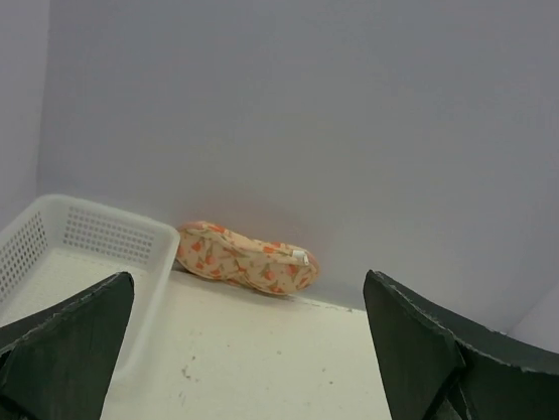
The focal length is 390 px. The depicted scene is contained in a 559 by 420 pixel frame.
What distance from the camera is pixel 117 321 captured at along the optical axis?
13.0cm

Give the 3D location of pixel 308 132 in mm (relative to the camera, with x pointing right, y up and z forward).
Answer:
(53, 141, 715)

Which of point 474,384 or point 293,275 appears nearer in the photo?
point 474,384

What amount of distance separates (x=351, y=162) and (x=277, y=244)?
21.1 centimetres

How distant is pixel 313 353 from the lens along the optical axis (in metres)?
0.758

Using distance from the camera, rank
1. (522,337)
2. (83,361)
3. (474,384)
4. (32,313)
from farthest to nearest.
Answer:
(522,337) → (32,313) → (83,361) → (474,384)

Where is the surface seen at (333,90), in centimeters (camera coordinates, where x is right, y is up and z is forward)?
(9.3, 20.6, 67.7)

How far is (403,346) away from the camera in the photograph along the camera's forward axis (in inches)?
4.28

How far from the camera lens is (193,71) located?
25.38 inches

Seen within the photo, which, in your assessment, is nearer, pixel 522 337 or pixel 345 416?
pixel 345 416

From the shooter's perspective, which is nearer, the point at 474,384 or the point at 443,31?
the point at 474,384

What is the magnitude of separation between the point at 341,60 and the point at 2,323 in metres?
0.676

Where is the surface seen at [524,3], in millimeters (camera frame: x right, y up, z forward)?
(390, 330, 626)

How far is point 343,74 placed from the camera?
663 mm

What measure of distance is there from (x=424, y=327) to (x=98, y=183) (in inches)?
29.55

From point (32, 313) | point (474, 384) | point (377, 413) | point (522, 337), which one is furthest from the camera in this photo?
point (522, 337)

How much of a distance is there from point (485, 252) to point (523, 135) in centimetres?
28.3

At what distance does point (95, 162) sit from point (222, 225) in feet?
0.874

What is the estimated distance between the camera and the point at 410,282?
3.056 ft

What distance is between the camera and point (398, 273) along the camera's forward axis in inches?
36.00

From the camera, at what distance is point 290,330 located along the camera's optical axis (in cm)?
78.5

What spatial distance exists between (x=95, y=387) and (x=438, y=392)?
0.308ft

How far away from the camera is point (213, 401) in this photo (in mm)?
606
